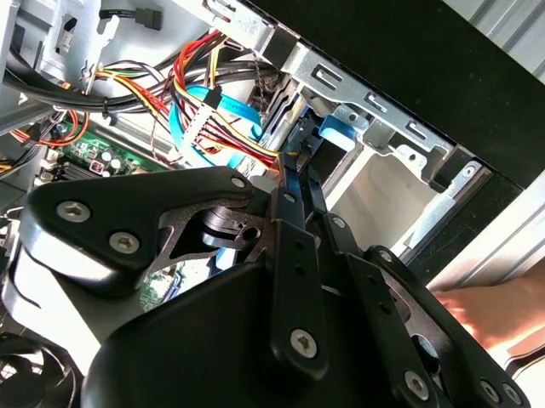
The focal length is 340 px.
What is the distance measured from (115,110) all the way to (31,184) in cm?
14.8

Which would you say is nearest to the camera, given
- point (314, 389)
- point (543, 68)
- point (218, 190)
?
point (314, 389)

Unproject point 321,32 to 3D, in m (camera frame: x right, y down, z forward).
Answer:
(0.018, -0.060, 0.119)

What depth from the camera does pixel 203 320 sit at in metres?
0.067

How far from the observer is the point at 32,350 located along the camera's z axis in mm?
334

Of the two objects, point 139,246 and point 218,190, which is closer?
point 139,246

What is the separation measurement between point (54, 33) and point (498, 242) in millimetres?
462

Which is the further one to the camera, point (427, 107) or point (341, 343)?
point (427, 107)

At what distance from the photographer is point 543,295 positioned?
0.390m

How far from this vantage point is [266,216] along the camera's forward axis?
4.38 inches

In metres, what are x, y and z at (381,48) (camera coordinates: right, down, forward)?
(0.040, -0.056, 0.121)

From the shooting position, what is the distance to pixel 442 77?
127 millimetres

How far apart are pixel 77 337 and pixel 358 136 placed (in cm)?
13.3

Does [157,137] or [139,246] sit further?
[157,137]

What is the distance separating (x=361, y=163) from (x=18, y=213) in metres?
0.310

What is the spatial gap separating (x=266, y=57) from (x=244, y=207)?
0.059 meters

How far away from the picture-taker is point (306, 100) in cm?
16.1

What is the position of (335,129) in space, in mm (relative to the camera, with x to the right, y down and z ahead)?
(28, -32, 146)

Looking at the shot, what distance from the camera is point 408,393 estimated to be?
64 mm

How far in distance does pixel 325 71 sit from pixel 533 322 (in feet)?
1.371

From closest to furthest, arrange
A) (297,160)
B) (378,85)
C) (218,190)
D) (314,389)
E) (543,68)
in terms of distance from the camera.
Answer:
(314,389) → (218,190) → (378,85) → (297,160) → (543,68)

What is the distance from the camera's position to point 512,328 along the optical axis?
14.92 inches

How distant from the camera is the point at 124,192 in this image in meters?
0.083
